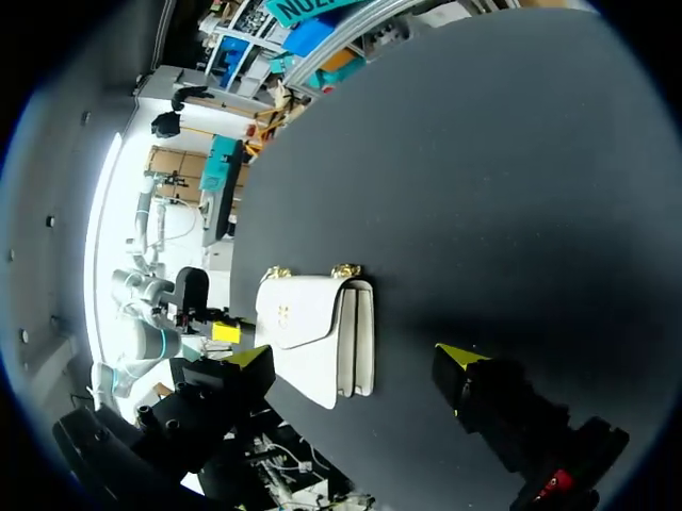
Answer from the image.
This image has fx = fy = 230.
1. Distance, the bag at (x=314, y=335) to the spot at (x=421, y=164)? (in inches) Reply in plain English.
The Euclidean distance from the bag at (x=314, y=335) to the spot at (x=421, y=164) measures 7.9 in.
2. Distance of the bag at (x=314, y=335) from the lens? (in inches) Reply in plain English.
From the viewpoint of this photo, the bag at (x=314, y=335) is 8.3 in away.
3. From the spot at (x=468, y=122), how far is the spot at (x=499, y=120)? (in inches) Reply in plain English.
The distance of the spot at (x=468, y=122) from the spot at (x=499, y=120) is about 1.3 in.
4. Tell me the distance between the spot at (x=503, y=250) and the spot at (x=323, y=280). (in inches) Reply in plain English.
From the spot at (x=503, y=250) to the spot at (x=323, y=280) it is 6.7 in.
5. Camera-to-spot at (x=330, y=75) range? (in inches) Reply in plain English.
The scene depth at the spot at (x=330, y=75) is 56.5 in.
